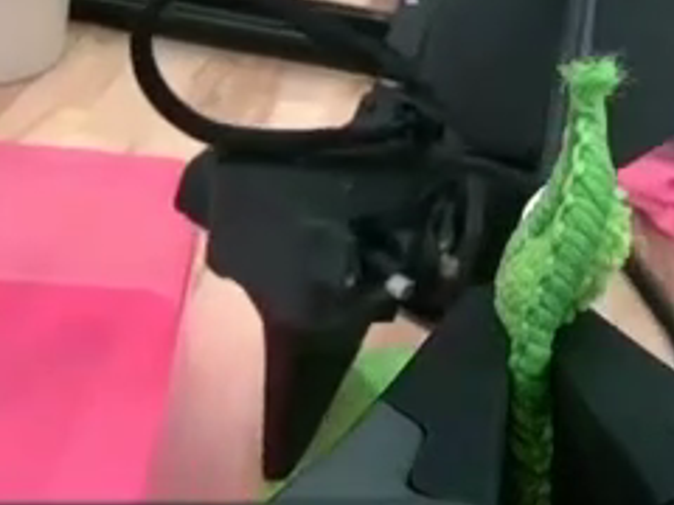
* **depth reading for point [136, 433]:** 36.4 cm
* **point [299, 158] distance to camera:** 23.9 cm
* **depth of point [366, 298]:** 22.5 cm
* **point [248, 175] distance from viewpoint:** 24.1 cm
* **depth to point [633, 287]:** 46.9 cm
